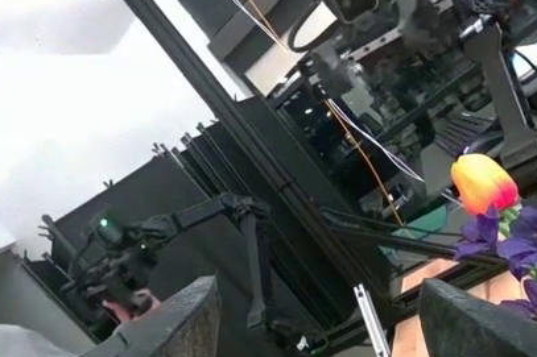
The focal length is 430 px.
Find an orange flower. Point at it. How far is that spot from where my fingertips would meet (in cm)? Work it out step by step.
Where the fingertips would meet: at (327, 293), depth ≈ 10.9 cm
Orange flower: at (486, 186), depth ≈ 25.4 cm
Ahead = object depth - fingertip depth = 25.4 - 10.9 = 14.5 cm
Right of the fingertips ≈ 10.8 cm
Down from the fingertips ≈ -3.9 cm
Distance = √(ahead² + right² + down²) = √(14.5² + 10.8² + (-3.9)²) = 18.5 cm
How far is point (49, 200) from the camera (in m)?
2.77
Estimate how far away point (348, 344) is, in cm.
90.2
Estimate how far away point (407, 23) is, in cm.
45.3
